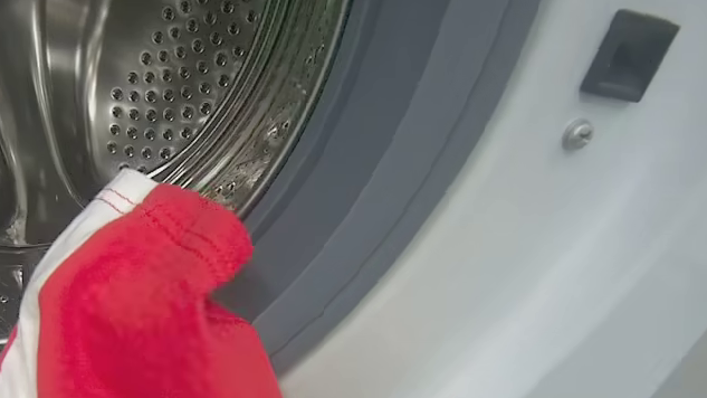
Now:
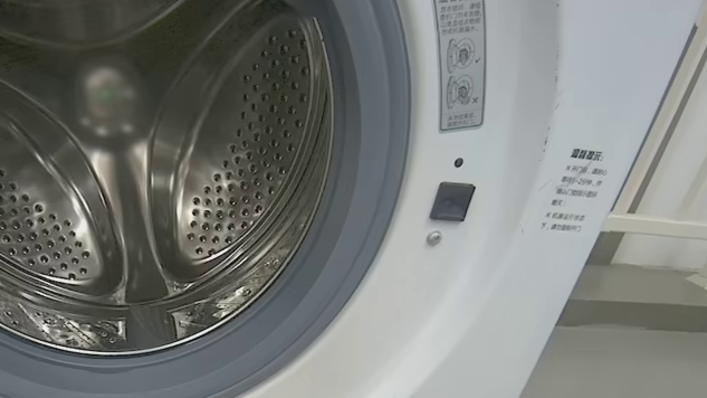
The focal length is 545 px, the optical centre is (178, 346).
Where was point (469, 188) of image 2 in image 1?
[666, 30]
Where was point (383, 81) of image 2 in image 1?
out of view
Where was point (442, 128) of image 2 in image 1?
out of view
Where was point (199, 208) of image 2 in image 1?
[122, 106]
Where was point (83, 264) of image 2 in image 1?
out of view
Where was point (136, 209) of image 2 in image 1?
[30, 105]
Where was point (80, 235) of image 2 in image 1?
out of view
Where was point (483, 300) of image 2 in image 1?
[642, 263]
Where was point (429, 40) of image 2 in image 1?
out of view
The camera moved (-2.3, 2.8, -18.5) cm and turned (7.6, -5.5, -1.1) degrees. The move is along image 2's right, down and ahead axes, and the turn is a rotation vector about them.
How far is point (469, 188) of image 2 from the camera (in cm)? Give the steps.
In image 1: (666, 30)
Lens distortion: too large to triangulate
Depth by eye ≈ 32.6 cm
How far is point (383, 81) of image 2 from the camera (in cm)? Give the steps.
In image 1: out of view, so can't triangulate
Depth by eye ≈ 28.8 cm
